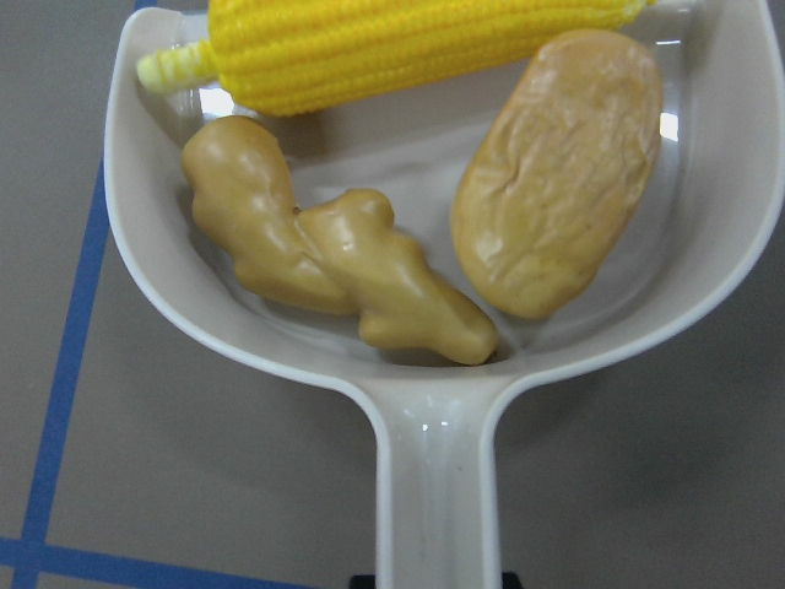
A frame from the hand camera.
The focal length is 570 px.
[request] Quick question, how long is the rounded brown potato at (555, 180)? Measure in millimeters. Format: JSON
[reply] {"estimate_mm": 86}
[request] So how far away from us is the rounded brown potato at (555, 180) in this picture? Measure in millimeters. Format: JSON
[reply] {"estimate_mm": 160}
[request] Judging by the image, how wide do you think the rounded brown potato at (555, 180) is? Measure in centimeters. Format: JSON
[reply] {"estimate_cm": 4.7}
